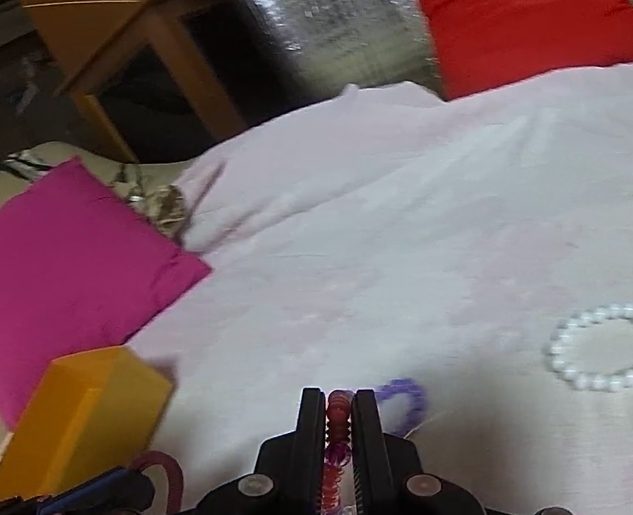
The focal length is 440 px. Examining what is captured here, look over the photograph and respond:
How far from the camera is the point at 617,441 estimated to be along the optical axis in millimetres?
154

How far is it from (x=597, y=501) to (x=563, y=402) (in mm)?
59

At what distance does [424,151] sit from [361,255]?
0.630 ft

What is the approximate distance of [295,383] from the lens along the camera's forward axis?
1.023 feet

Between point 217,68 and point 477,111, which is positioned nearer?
point 477,111

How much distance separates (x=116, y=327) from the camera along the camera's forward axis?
53.0 cm

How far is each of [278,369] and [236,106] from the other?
76.8cm

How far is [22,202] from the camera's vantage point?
1.958ft

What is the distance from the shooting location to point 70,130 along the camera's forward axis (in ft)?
12.172

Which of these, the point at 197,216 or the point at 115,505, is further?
the point at 197,216

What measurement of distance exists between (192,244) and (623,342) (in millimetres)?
622

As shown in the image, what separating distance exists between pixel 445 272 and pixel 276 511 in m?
0.269

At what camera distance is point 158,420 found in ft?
1.169

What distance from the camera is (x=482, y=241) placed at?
32.2 centimetres

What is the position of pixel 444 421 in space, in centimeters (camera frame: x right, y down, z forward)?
(7.1, 9.1, 22.3)

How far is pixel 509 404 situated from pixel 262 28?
1020mm

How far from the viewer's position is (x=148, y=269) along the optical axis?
0.569m

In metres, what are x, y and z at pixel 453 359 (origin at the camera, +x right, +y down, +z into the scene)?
(0.085, 0.062, 0.253)

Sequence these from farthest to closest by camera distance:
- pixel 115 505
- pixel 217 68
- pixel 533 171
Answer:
pixel 217 68
pixel 533 171
pixel 115 505

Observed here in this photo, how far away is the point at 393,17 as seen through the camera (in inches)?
33.47

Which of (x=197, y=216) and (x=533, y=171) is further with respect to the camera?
(x=197, y=216)

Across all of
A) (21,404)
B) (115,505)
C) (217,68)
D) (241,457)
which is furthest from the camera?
(217,68)

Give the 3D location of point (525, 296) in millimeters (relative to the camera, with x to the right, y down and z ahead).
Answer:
(135, 23, 257)
